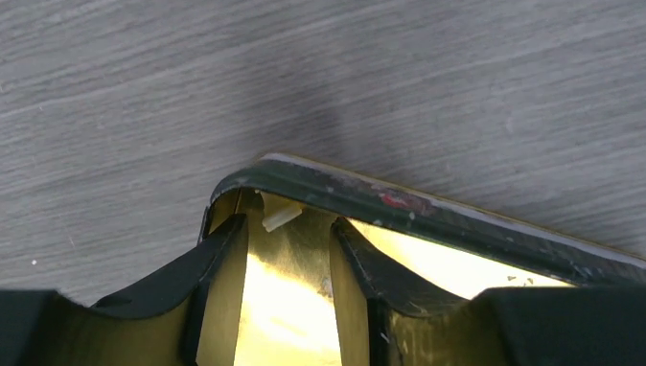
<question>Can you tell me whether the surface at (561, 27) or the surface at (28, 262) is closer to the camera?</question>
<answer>The surface at (561, 27).</answer>
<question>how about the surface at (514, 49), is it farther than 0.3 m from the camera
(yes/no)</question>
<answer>No.</answer>
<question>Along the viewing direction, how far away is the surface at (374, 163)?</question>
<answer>About 0.166 m.</answer>
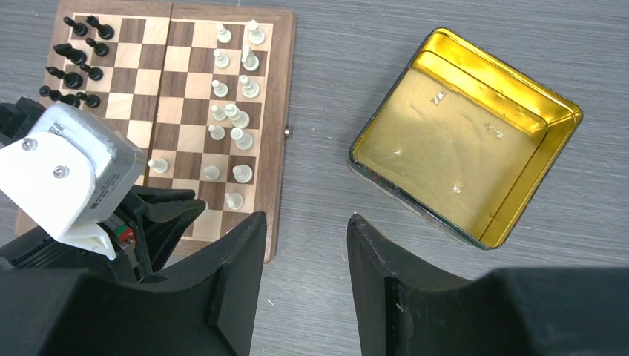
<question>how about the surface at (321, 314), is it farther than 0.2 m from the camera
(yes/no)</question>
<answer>Yes.</answer>
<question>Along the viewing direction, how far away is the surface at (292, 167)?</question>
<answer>About 0.371 m.</answer>
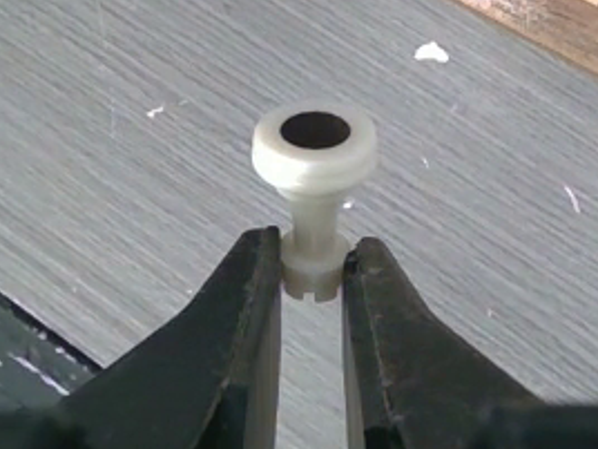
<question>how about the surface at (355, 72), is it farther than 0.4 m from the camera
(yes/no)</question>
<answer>No.</answer>
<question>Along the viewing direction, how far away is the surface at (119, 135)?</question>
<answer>About 0.363 m.</answer>
